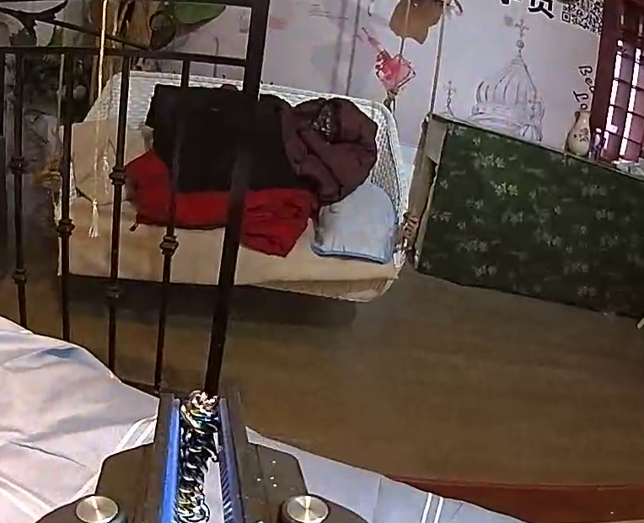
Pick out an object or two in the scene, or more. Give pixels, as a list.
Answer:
- silver chain necklace [197,473]

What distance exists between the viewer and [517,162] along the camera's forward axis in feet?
7.588

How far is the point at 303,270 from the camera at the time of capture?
4.898ft

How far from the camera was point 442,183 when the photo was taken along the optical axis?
7.726ft

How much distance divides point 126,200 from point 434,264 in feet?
4.988

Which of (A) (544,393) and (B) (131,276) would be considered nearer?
(B) (131,276)

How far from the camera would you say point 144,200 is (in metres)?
1.475

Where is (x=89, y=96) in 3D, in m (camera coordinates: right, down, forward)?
(-1.009, -0.759, 2.076)

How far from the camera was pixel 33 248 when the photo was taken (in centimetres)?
162.6

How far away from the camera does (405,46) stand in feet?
8.185

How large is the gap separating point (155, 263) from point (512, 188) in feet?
5.595

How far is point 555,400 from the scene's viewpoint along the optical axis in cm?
168.9

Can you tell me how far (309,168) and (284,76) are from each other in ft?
3.594

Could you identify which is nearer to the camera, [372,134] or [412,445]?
[412,445]

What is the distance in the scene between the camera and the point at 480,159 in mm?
2314

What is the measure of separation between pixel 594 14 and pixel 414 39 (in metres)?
1.141

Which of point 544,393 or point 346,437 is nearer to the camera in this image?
point 346,437

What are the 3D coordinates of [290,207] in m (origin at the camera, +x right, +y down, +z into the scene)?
(-0.095, -0.165, 1.584)
